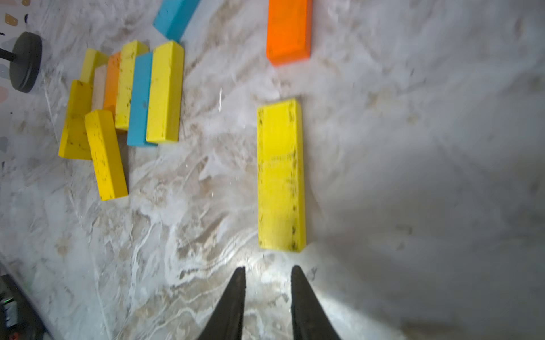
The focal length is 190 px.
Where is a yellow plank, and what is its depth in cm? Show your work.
Pixel: (99, 119)
Edges: (92, 157), (119, 151)
Apparent span = sqrt((119 - 92)^2 + (157 - 151)^2) = 28 px
Real span ≈ 3.1 cm
Depth = focal length * real span / apparent span = 190 * 3.1 / 28 = 21.0 cm
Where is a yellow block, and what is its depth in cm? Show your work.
Pixel: (281, 169)
Edges: (258, 176), (303, 175)
Apparent span = sqrt((303 - 258)^2 + (176 - 175)^2) = 45 px
Real span ≈ 3.0 cm
Depth = focal length * real span / apparent span = 190 * 3.0 / 45 = 12.7 cm
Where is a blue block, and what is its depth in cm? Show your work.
Pixel: (142, 65)
Edges: (138, 56), (141, 146)
Apparent span = sqrt((141 - 138)^2 + (146 - 56)^2) = 90 px
Real span ≈ 9.3 cm
Depth = focal length * real span / apparent span = 190 * 9.3 / 90 = 19.6 cm
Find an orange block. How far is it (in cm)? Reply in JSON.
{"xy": [290, 13], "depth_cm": 12.7}
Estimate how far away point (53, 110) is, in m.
0.332
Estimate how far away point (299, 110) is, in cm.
12.6
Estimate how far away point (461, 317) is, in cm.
9.1
